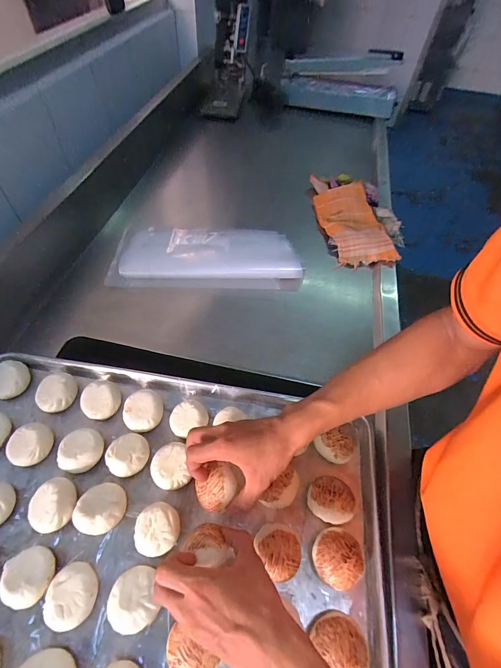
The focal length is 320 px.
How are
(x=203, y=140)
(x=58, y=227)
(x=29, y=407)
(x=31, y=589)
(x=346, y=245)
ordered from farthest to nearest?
(x=203, y=140) → (x=58, y=227) → (x=346, y=245) → (x=29, y=407) → (x=31, y=589)

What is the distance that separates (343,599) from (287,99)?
5.408ft

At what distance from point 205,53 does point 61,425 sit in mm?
1358

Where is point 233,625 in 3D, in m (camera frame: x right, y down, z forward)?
(-0.014, 0.248, 0.275)

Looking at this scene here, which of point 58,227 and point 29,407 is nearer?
point 29,407

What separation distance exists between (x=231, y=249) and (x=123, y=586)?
23.35 inches

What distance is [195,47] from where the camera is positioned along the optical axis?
1172mm

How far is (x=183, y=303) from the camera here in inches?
25.16

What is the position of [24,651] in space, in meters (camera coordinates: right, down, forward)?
(-0.241, 0.340, 0.347)

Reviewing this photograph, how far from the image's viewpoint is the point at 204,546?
0.347 metres

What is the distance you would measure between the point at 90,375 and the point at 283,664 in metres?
0.435

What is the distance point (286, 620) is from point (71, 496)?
29.6cm

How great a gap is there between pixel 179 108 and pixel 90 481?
3.914 feet

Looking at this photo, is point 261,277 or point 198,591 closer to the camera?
point 198,591

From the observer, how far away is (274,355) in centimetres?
58.4

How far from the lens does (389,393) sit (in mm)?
378

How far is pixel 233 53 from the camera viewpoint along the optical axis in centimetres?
110.9

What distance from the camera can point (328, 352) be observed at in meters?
0.613

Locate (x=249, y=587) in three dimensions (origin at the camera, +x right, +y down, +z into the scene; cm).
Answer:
(-0.1, 23.1, 29.5)

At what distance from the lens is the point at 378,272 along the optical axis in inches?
29.10

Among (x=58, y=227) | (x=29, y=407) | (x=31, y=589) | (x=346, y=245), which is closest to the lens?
(x=31, y=589)

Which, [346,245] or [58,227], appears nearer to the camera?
[346,245]

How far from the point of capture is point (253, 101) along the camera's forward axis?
144.4 cm
